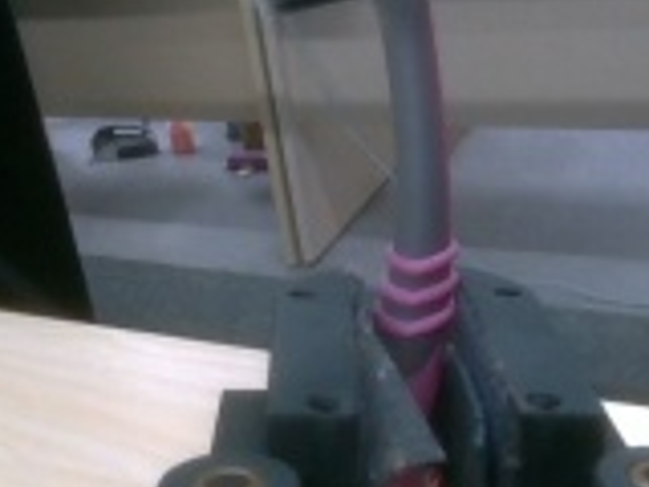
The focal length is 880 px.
How far away does point column 269, row 83 sit from the point where this was shot, in metres? Just the number.

1.66

How far is point column 269, row 83 from point column 484, row 148, in metres? Just the number.

0.79

What's the distance from my viewpoint to point column 484, row 148, in metres? Just the number.

2.26

Point column 241, row 371 — depth, in metres? Just the number.

0.49

Depth check: which is nearer the camera, point column 553, row 99 or point column 614, row 233?

point column 553, row 99

What distance separates point column 192, row 233 from the camera, in metres? Just the number.

2.06

